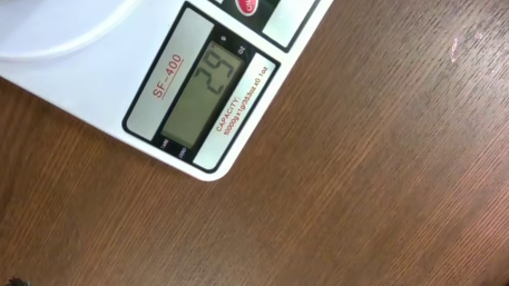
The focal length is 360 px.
distance from camera to the display seen at (221,66) - 0.179 metres.
the display seen at (221,66) width estimate - 0.018 metres.
the display seen at (221,66) size along longest axis - 0.052 metres.
